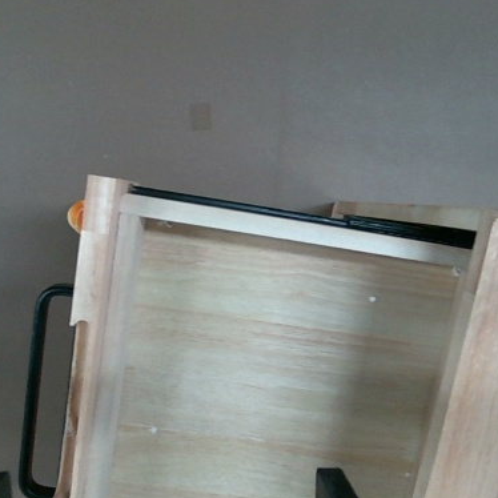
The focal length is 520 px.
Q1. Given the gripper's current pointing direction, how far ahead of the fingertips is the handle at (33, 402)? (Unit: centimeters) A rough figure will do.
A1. 20

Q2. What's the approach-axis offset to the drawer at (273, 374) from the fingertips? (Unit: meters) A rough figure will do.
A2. 0.26

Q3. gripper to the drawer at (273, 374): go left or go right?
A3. right

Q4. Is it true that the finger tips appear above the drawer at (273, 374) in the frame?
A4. no

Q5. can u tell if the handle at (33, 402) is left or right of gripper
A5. left

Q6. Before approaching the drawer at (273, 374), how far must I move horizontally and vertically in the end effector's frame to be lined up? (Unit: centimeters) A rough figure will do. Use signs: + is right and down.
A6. 8, 6

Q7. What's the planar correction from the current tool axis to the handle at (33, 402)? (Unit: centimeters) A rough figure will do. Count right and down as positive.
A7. -11, 6

